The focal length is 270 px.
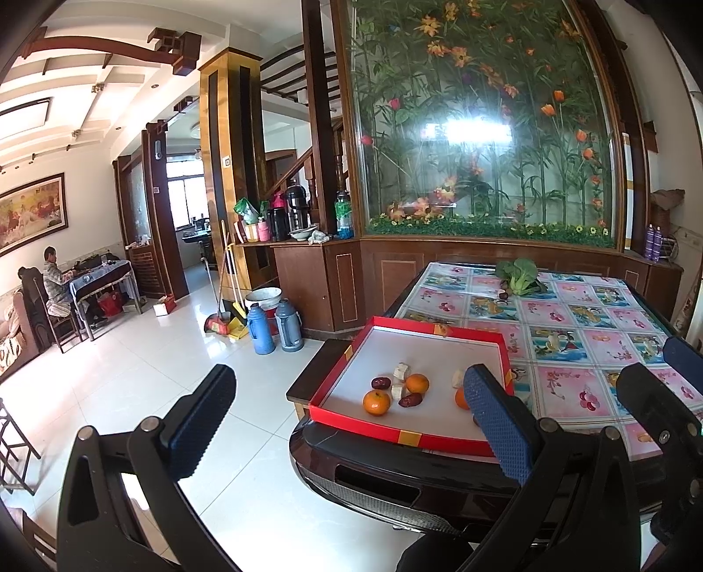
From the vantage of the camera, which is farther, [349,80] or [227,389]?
[349,80]

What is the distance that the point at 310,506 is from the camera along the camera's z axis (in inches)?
29.80

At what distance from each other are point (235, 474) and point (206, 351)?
118.0 centimetres

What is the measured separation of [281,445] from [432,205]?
149.1cm

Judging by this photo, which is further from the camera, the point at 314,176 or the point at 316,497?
the point at 314,176

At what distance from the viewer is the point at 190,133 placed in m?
3.535

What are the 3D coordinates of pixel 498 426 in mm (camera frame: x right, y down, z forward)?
(50, 45, 72)

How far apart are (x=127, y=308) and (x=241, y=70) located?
3148mm

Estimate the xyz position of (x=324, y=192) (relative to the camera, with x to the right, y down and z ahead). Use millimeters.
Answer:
(-153, -626, 1656)

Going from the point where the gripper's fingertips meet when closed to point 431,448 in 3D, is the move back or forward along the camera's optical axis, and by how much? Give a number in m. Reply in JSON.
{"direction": "forward", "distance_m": 0.126}

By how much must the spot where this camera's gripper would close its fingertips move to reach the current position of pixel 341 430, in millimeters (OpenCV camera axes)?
(-8, 136, 168)

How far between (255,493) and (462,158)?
1.930 metres

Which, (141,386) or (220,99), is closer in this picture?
(141,386)

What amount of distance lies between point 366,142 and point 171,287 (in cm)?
290.7

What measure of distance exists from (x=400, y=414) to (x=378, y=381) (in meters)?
0.059

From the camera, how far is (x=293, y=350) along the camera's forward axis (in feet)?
5.884

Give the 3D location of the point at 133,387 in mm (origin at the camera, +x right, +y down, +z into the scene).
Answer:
(-1520, 688, 1374)

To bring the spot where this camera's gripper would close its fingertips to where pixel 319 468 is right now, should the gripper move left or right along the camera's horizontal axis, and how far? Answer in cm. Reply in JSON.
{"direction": "left", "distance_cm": 3.4}

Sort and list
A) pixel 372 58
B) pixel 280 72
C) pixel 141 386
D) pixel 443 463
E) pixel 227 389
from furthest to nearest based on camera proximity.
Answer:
pixel 280 72 → pixel 141 386 → pixel 372 58 → pixel 443 463 → pixel 227 389

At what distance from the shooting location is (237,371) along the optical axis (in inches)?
63.22

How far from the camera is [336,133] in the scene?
1696 mm

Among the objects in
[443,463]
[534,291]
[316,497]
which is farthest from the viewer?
[316,497]

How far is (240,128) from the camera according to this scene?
1.771 metres

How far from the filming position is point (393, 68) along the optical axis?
4.039 feet

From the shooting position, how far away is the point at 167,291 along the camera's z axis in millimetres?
2979

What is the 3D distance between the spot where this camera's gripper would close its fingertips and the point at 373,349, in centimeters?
33.8

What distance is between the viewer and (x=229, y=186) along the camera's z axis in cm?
184.7
